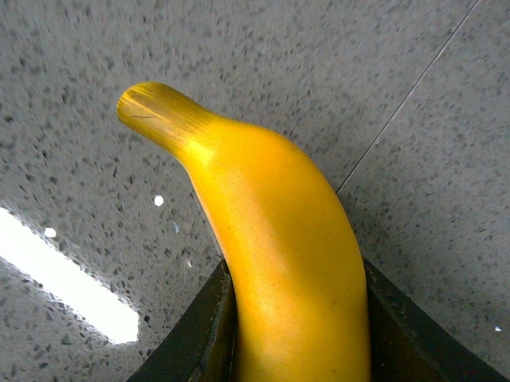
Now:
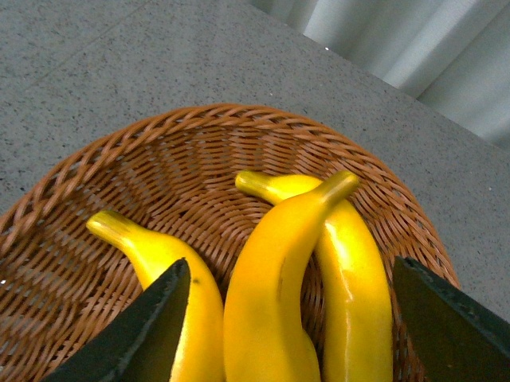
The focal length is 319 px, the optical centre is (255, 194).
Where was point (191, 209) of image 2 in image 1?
out of view
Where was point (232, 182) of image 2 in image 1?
out of view
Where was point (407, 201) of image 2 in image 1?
out of view
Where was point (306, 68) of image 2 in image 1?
out of view
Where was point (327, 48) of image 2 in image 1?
out of view
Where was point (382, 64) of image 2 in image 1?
out of view
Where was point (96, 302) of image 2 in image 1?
out of view
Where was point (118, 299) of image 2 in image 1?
out of view
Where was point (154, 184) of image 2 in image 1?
out of view
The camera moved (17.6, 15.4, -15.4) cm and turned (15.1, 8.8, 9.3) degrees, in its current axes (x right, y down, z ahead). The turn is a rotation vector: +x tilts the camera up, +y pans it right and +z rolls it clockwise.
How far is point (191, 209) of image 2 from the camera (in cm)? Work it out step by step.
Match in image 1: out of view, so can't triangulate
Depth by eye: about 23.1 cm
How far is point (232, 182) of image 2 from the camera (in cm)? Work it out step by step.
Match in image 1: out of view, so can't triangulate
Depth by eye: about 24.6 cm
